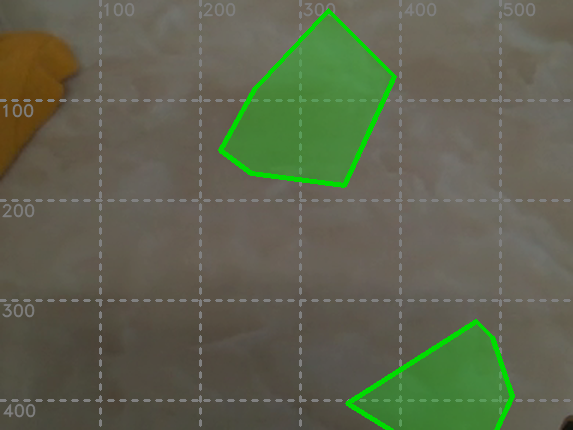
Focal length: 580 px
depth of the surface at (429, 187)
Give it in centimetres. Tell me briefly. Looks like 21.3 cm.
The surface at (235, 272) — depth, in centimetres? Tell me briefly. Roughly 18.9 cm.
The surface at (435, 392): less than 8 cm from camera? nope
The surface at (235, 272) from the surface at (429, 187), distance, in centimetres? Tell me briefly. Looks like 7.8 cm.
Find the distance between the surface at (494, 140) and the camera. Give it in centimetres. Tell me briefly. Estimated at 22.7 cm.
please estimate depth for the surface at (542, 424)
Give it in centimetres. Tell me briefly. I'd say 16.5 cm.
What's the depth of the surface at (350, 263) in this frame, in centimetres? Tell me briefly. 19.3 cm, roughly.
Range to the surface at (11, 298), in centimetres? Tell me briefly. I'd estimate 18.0 cm.
